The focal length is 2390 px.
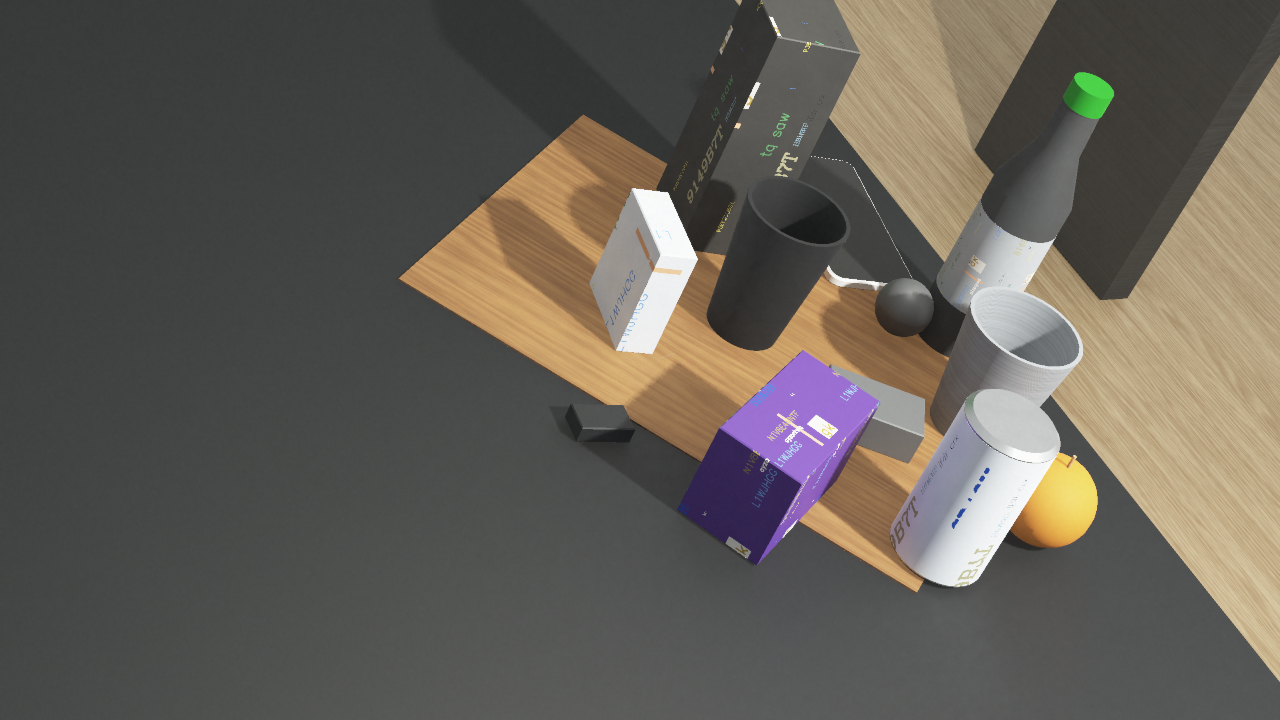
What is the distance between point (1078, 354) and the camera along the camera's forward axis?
5.350 feet

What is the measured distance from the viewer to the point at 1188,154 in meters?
3.012

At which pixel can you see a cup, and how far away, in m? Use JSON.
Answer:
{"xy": [997, 367], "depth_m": 1.610}

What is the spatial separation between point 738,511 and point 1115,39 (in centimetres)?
179.1

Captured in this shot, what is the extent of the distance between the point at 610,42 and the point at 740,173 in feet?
0.898

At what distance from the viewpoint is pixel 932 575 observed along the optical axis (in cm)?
153.1

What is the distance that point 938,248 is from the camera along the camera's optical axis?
310.9 centimetres

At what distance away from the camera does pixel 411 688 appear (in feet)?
4.294

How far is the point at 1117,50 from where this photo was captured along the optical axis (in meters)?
3.101

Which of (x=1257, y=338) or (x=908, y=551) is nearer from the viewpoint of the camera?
(x=908, y=551)

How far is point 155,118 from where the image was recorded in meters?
1.618

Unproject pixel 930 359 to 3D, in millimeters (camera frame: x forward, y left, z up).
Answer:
(1734, -211, 0)

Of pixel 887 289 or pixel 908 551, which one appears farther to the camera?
pixel 887 289

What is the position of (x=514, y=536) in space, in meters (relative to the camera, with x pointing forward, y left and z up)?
(1.432, 0.075, -0.106)

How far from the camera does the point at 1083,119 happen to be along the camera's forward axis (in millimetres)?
1634

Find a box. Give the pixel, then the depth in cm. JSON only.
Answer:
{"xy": [777, 456], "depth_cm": 145.8}

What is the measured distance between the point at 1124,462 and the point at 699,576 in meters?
1.528

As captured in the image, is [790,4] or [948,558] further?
[790,4]

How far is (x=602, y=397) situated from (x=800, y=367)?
0.132m
